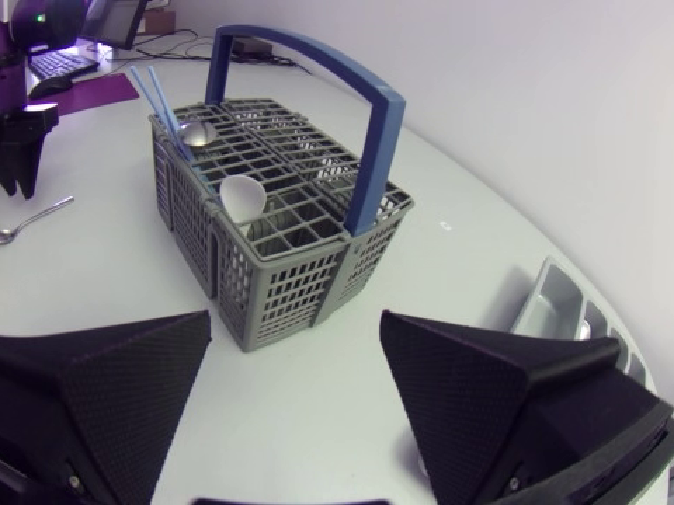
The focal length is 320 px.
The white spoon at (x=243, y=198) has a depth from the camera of 17.3 centimetres.
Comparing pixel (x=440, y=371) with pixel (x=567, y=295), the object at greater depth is pixel (x=567, y=295).
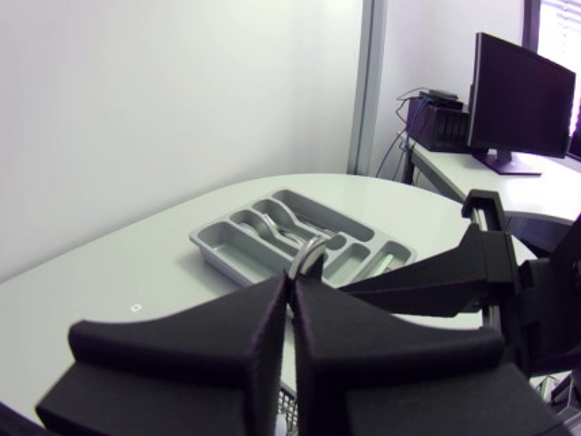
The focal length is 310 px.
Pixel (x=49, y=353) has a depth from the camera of 34.9 centimetres.
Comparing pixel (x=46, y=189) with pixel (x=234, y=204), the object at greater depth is pixel (x=234, y=204).
